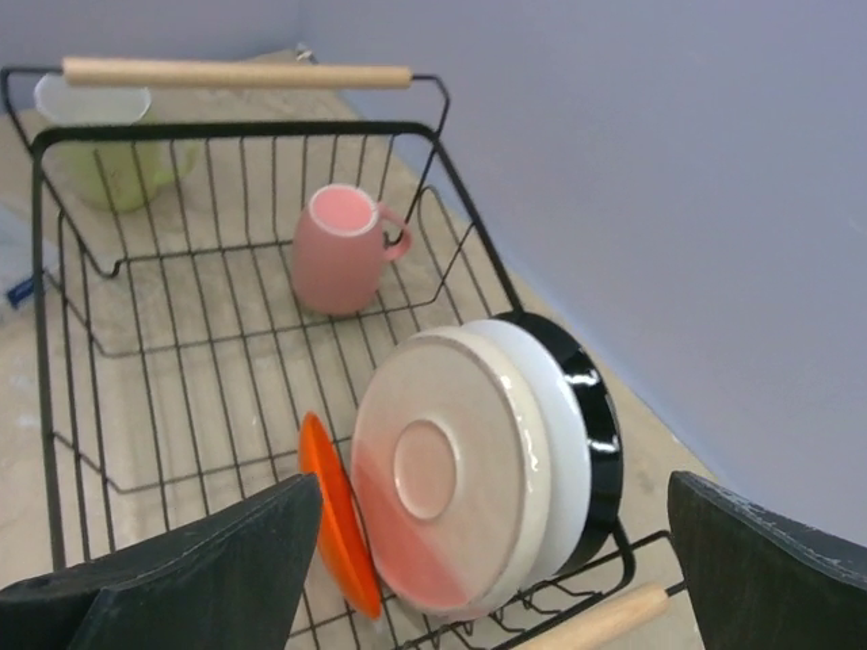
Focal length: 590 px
Q: Does the handle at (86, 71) lie within pixel columns width / 2 to width? Answer in JSON.
A: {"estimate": "no"}
Q: Measuring each object's horizontal distance from the right edge of the image, which is farther, the handle or the pink mug? Answer in JSON.
A: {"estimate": "the handle"}
Q: After applying np.flipud to the image, which would appear lower, the pink mug or the handle? Answer in JSON.
A: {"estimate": "the handle"}
